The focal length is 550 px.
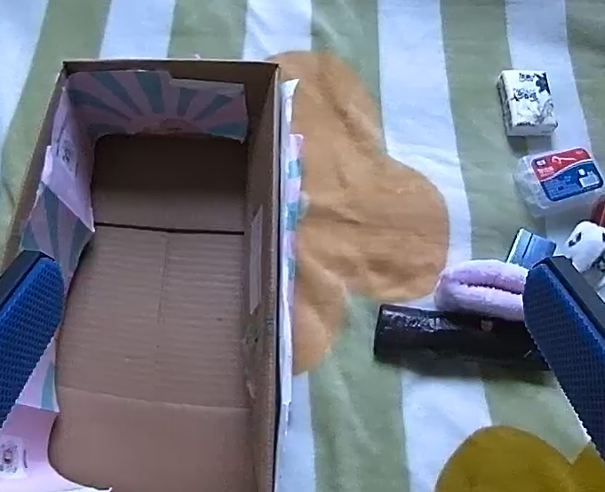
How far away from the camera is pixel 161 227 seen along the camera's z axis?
42.7 centimetres

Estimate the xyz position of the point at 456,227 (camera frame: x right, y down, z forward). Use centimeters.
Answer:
(12.7, -1.2, 44.6)

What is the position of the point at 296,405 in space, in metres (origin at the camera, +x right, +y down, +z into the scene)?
(-0.004, 0.116, 0.385)

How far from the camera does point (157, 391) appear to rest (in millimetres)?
381

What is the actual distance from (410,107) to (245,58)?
16.2cm

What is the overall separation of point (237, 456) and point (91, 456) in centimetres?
10.3

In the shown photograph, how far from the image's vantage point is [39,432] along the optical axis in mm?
334

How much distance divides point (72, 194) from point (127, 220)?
0.183ft

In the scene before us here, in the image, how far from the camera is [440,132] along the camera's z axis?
47.9 cm

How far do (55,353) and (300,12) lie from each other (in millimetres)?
385

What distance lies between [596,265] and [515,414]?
130 millimetres

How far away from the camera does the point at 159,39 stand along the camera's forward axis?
481 mm

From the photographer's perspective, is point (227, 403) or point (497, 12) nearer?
point (227, 403)

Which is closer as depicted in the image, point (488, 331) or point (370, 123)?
point (488, 331)

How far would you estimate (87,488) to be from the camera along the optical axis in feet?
1.081

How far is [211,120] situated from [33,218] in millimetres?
167

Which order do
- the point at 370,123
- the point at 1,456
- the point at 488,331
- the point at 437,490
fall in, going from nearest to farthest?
the point at 1,456 < the point at 437,490 < the point at 488,331 < the point at 370,123

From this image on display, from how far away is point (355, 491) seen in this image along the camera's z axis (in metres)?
0.361

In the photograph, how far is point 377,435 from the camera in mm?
380

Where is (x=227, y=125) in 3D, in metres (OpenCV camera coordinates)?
(-0.060, -0.096, 0.431)

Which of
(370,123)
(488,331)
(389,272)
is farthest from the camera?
(370,123)

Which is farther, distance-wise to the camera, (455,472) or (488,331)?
(488,331)

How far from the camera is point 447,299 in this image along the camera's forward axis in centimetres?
40.0
